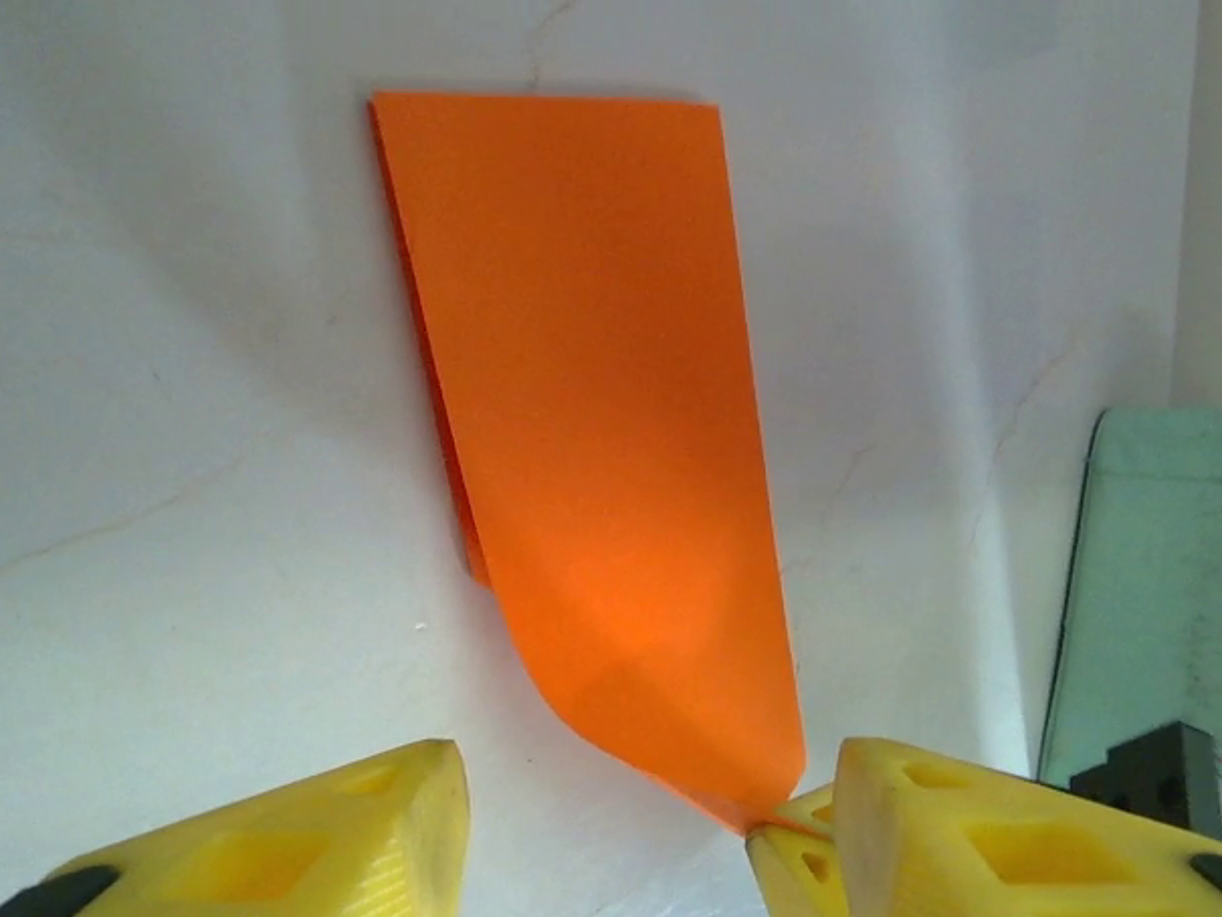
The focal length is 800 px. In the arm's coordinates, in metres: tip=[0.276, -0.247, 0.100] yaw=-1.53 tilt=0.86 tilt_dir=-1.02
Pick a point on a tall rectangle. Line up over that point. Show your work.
Tall rectangle: at (596, 404)
Going straight down, the gripper lands at: (336, 646)
Error right in the picture ≈ 0.066 m
Error up in the picture ≈ 0.046 m
Picture right, in the arm's axes = (cos(yaw), sin(yaw)) = (cos(-1.53), sin(-1.53)) = (0.041, -0.999)
Picture up, in the arm's axes = (-sin(yaw), cos(yaw)) = (0.999, 0.041)
Move = error right × picture right + error up × picture up = 0.066 × (0.041, -0.999) + 0.046 × (0.999, 0.041) = (0.049, -0.064) m
Goal = tip + move = (0.276, -0.247) + (0.049, -0.064) = (0.325, -0.311) m
Length of the move = √(0.049² + (-0.064)²) = 0.081 m
Already lined up (within 0.02 m)? 0.081 ≥ 0.02, so no
